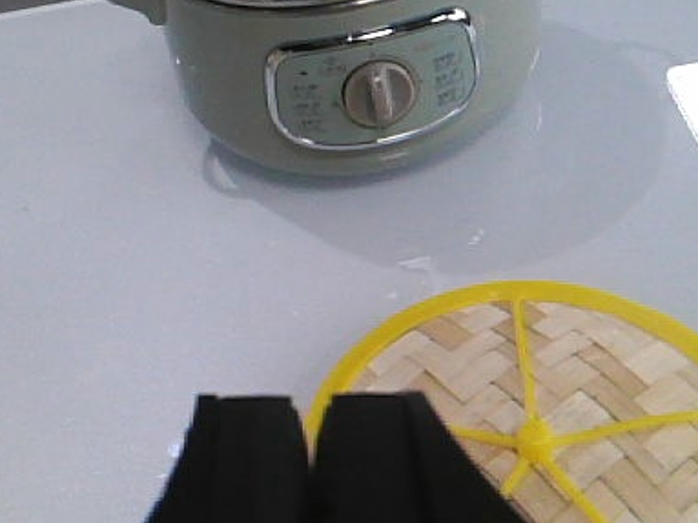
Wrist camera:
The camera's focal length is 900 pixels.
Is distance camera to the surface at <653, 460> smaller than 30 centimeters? No.
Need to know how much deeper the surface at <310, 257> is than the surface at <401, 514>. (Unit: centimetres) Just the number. 44.3
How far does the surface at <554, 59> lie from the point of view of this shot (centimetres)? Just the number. 63.2
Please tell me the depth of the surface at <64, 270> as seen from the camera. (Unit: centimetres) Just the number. 55.7
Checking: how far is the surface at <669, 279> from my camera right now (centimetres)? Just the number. 49.5
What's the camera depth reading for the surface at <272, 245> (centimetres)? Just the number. 54.8
